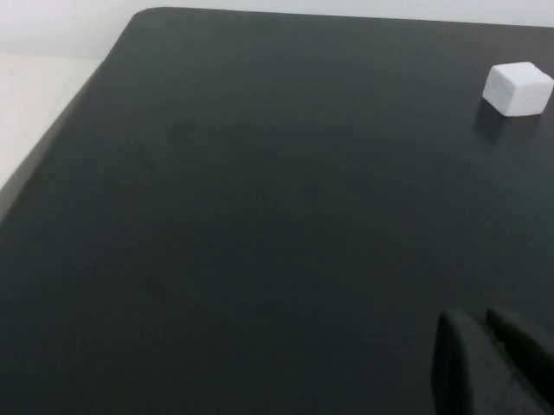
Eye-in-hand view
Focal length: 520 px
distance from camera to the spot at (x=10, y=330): 8.9 inches
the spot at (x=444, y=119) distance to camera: 15.5 inches
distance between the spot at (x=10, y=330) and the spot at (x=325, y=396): 5.3 inches
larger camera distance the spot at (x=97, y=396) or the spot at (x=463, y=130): The spot at (x=463, y=130)
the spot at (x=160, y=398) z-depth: 8.1 inches
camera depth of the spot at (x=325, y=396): 8.2 inches
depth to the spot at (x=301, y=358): 8.8 inches
